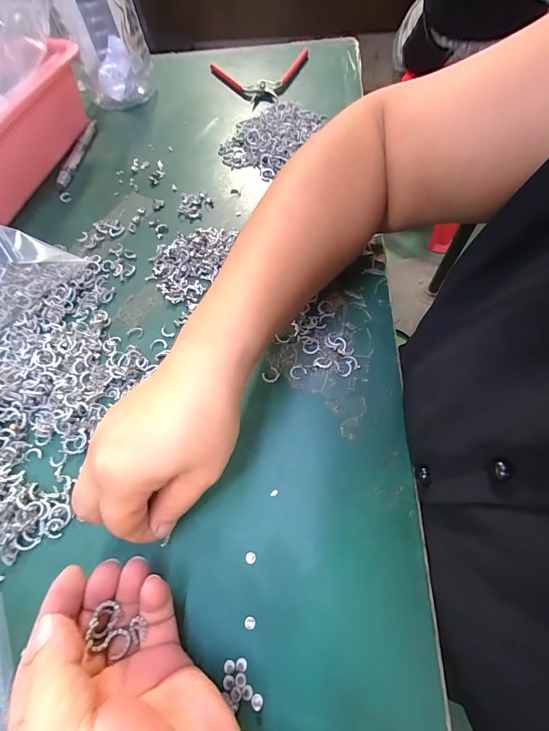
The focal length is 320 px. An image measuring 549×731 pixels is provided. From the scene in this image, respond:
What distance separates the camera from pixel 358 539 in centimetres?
19.6

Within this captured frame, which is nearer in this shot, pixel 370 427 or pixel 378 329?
pixel 370 427

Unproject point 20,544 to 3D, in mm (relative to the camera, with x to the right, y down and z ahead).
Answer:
(-165, 117, 209)

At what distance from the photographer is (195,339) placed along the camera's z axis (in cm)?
17.3

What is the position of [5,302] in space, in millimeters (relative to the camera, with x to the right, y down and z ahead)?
(-240, -56, 287)

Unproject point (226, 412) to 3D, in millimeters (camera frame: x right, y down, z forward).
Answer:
(-25, 24, 166)

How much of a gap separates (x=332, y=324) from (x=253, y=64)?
0.507 m

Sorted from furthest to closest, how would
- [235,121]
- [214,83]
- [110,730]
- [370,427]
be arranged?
[214,83] > [235,121] > [370,427] > [110,730]

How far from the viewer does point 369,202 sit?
0.698 feet

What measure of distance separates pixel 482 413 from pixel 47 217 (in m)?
0.453

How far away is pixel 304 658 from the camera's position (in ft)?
0.569

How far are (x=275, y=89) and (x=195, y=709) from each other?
1.981 feet

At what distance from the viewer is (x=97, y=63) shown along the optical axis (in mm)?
429

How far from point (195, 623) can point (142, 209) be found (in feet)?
1.220

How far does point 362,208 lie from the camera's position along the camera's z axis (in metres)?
0.212

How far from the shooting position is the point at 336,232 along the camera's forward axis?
0.205 m

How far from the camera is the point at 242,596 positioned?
0.619ft

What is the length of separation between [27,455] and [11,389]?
0.177 ft

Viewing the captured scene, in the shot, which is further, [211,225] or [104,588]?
[211,225]

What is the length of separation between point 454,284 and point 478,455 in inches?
4.28

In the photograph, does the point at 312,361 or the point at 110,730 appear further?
the point at 312,361

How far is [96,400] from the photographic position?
9.87 inches

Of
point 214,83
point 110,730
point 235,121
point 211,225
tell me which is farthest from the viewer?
point 214,83
